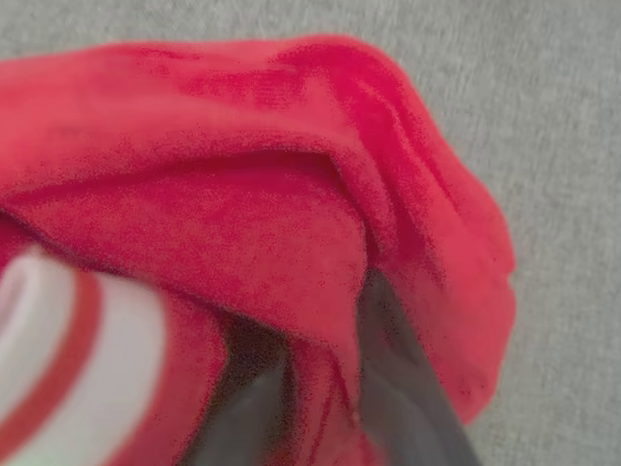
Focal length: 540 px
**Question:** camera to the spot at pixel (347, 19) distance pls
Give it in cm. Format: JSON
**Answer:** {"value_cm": 14.7}

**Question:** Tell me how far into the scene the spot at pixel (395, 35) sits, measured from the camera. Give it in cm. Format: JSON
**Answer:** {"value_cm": 14.6}

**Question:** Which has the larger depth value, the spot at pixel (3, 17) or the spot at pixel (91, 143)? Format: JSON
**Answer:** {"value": "spot at pixel (3, 17)"}

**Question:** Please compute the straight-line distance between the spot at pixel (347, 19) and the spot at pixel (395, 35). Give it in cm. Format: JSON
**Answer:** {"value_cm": 1.4}

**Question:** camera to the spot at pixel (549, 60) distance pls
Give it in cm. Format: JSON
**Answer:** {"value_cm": 14.7}

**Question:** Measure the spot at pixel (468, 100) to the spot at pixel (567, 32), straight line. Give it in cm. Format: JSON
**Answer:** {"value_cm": 3.9}

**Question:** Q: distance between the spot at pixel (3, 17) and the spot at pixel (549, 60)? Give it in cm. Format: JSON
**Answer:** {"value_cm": 14.7}

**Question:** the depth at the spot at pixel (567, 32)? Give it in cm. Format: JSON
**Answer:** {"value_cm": 15.0}

